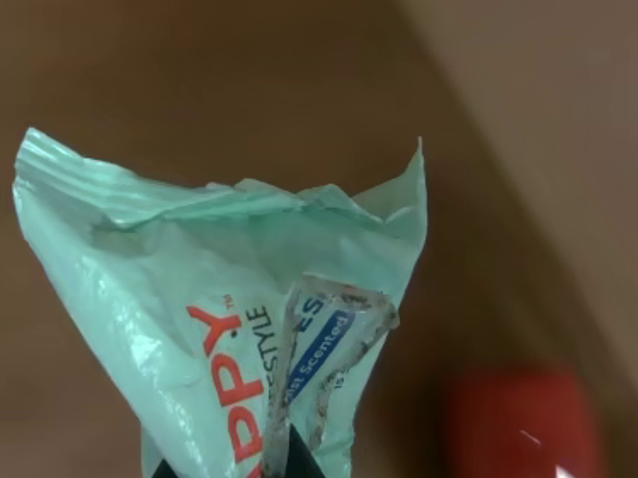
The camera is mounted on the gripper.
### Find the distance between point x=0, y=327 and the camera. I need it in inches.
~8.2 inches.

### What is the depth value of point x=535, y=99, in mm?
~385 millimeters.

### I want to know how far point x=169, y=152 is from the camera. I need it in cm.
~27.3 centimeters.

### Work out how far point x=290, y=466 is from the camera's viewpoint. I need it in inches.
~2.9 inches.

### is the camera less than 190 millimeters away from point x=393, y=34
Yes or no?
No.

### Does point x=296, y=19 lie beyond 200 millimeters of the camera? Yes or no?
Yes.

